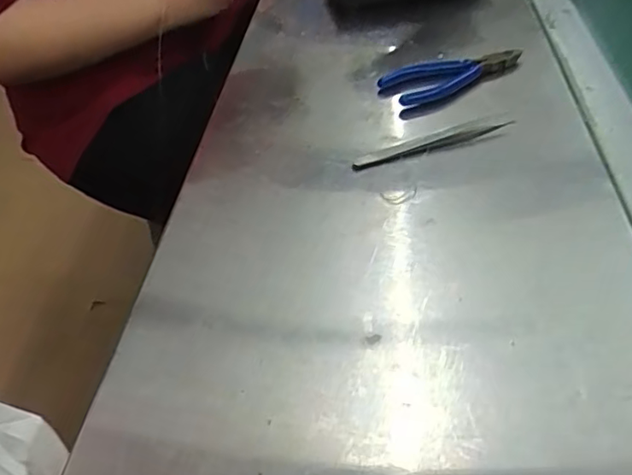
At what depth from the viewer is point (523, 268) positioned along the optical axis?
21.13 inches

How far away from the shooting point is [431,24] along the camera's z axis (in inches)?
23.05

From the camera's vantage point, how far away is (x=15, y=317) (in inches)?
55.25

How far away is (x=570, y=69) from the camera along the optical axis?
1.624 feet

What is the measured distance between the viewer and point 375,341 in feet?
1.035

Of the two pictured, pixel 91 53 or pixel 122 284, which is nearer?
pixel 91 53

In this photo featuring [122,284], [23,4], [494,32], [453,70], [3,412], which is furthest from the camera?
[122,284]

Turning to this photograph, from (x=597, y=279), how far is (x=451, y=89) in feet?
0.692

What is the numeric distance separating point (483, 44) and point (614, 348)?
1.022 ft

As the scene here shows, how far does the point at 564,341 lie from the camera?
56.4 centimetres

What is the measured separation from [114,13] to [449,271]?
0.484 metres

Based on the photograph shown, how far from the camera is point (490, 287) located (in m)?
0.560

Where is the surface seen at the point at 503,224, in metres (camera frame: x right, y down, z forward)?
(0.161, -0.011, 0.506)

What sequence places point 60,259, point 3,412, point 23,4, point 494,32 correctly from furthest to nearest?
point 60,259 > point 23,4 > point 494,32 > point 3,412

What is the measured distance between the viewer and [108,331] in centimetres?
132.7

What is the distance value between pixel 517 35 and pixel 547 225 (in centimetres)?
19.8

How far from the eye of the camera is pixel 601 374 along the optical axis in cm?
56.6

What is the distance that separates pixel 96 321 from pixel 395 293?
1145 millimetres

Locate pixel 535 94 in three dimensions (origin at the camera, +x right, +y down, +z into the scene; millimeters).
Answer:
(174, -114, 469)

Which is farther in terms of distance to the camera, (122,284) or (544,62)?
(122,284)

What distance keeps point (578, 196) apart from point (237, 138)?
0.907 feet

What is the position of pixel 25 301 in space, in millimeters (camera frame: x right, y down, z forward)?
(-706, 154, 1431)

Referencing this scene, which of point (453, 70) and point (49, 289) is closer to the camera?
point (453, 70)
